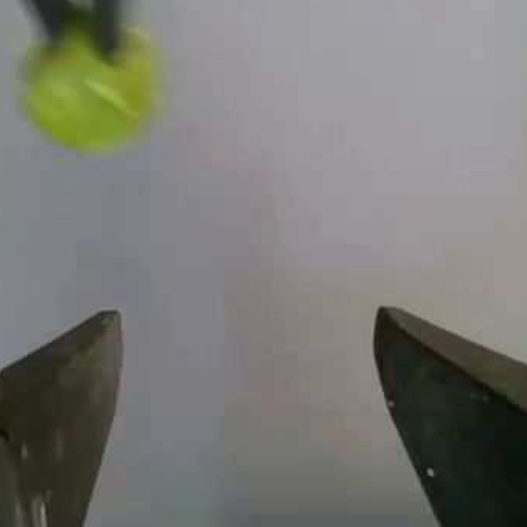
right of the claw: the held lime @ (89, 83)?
no
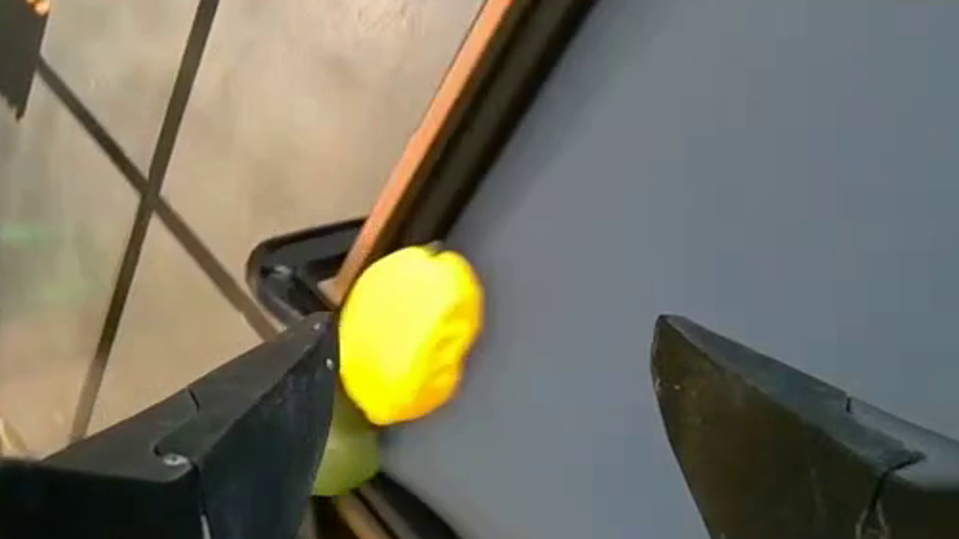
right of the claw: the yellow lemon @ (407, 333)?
no
